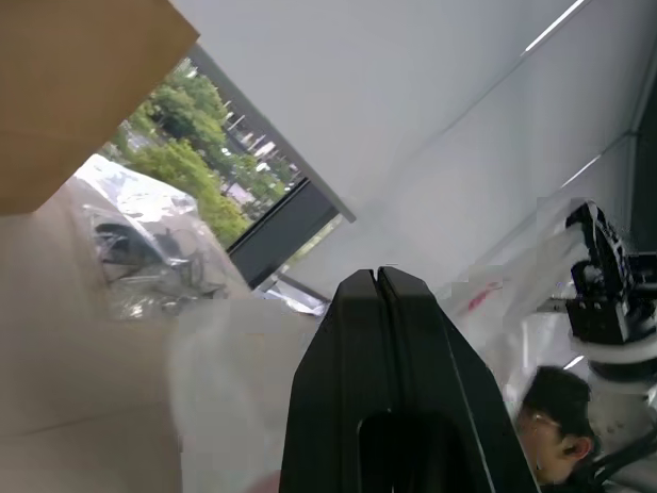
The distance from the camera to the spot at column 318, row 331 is 7 cm.
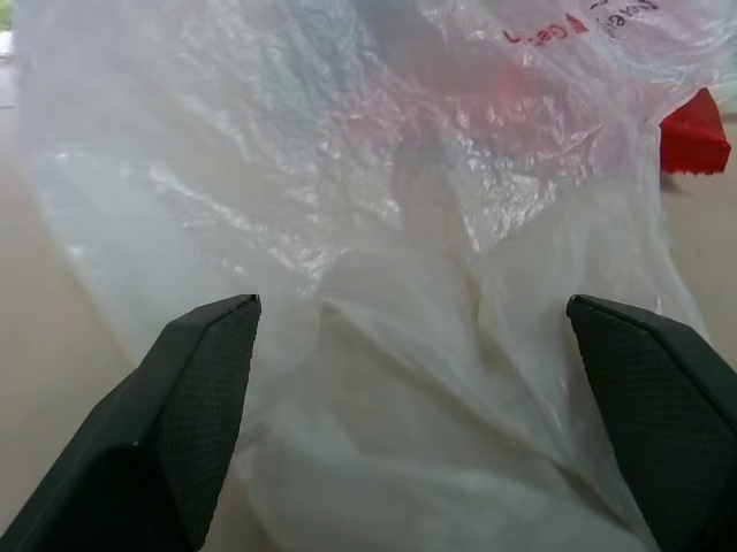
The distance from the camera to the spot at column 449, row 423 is 9 cm.
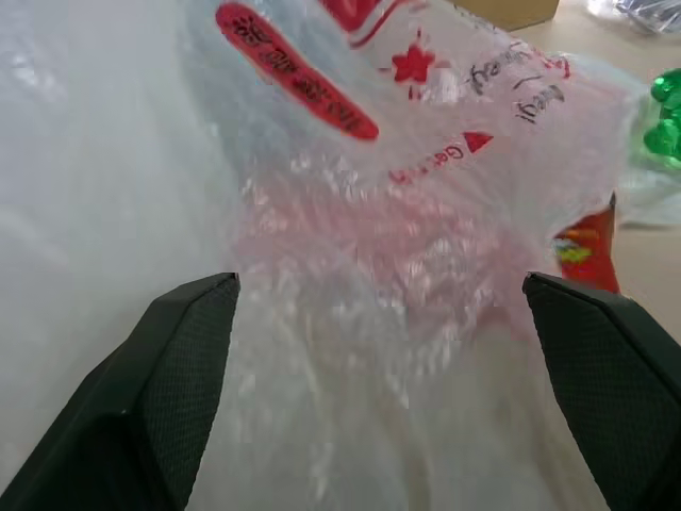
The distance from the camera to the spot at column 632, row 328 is 7 cm.
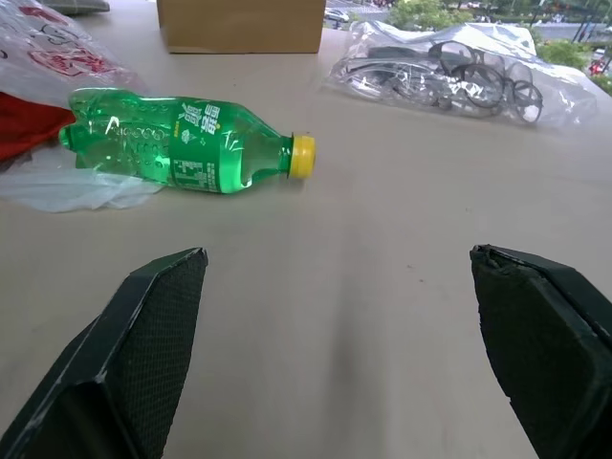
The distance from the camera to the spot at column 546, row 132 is 40 cm.
